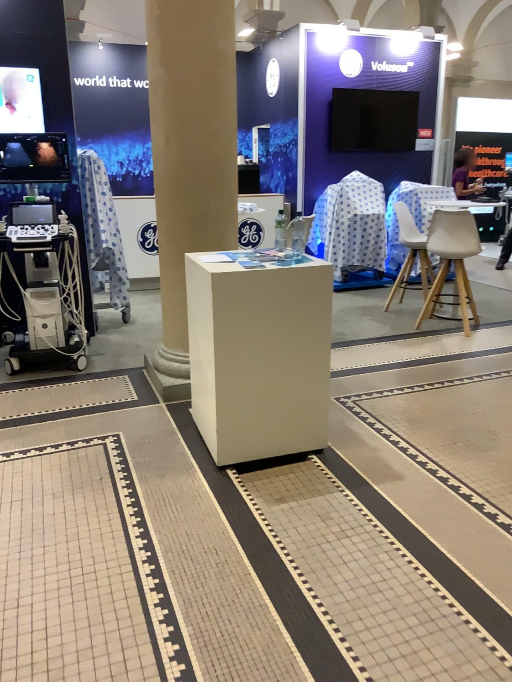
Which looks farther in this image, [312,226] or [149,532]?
[312,226]

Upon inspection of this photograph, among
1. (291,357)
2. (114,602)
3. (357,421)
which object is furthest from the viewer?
(357,421)

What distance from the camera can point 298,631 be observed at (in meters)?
1.81

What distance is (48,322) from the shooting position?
14.1 feet

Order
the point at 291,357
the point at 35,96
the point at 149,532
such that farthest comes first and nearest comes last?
the point at 35,96, the point at 291,357, the point at 149,532

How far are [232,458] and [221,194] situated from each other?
5.47 ft

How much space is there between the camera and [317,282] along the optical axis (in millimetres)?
2682

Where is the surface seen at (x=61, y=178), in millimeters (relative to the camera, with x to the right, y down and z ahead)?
(-1410, -1130, 4133)

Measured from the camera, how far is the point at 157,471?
2770 millimetres

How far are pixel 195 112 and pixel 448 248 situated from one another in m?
2.57

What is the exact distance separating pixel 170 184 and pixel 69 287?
1252 mm

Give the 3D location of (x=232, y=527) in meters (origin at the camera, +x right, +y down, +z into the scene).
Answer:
(-0.09, 0.80, 2.34)

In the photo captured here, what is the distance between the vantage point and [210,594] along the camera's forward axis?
1.98 m

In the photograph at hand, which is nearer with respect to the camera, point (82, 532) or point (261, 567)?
point (261, 567)

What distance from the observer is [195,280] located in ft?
9.41

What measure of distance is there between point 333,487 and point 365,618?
793 mm

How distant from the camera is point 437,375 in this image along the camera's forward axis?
3977 millimetres

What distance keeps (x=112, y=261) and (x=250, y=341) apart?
271 cm

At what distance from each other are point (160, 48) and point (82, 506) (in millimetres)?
2447

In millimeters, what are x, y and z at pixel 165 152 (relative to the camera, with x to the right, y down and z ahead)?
(-526, -1068, 3332)

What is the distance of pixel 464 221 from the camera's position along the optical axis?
4828 millimetres

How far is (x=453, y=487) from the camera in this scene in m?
2.61

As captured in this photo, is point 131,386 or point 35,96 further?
point 35,96
